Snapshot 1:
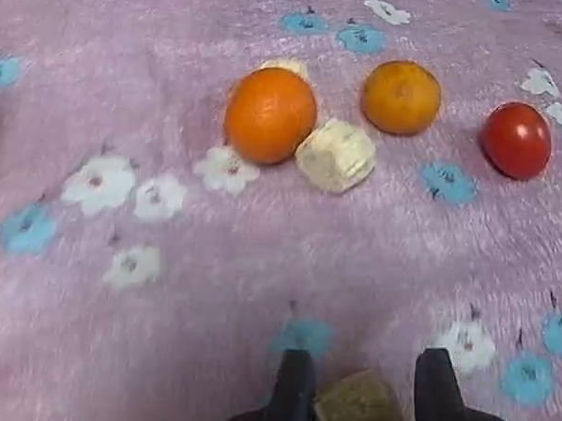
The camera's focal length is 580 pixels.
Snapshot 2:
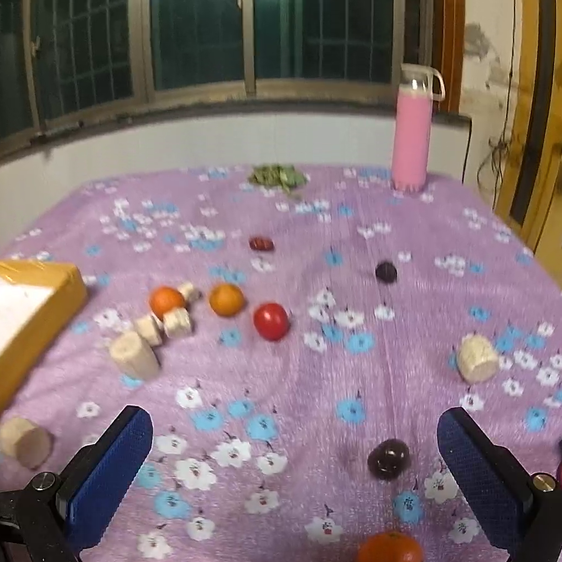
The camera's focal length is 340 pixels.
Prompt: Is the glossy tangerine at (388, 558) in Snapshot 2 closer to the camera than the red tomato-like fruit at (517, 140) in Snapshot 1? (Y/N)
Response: Y

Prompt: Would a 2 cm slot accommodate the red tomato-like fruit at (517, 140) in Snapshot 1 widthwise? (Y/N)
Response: N

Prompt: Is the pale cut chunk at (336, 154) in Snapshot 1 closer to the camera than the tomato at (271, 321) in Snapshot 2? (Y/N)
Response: Y

